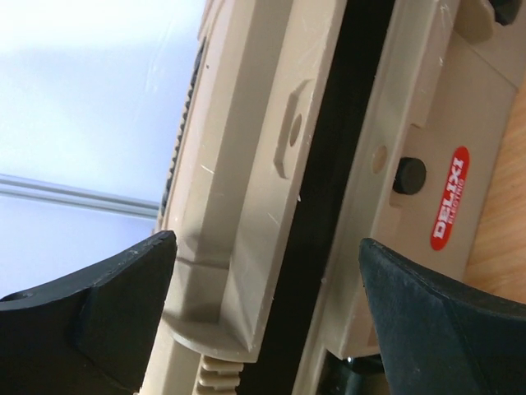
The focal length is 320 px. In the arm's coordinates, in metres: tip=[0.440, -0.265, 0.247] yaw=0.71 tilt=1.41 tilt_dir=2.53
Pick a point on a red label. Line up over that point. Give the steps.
Red label: pixel (455, 183)
Going straight down, the gripper lands at: (266, 240)
Gap right in the image ~ 0.020 m
Gap up in the image ~ 0.067 m
Image right, in the arm's axes = (cos(yaw), sin(yaw)) = (cos(0.71), sin(0.71)) = (0.758, 0.652)
Image up, in the arm's axes = (-sin(yaw), cos(yaw)) = (-0.652, 0.758)
Move = gap right * image right + gap up * image up = 0.020 * (0.758, 0.652) + 0.067 * (-0.652, 0.758) = (-0.029, 0.064) m
Target = tip + move = (0.440, -0.265) + (-0.029, 0.064) = (0.411, -0.201) m
Distance to move = sqrt((-0.029)**2 + 0.064**2) = 0.070 m
Lined up before the move (within 0.02 m)? 0.070 >= 0.02, so no
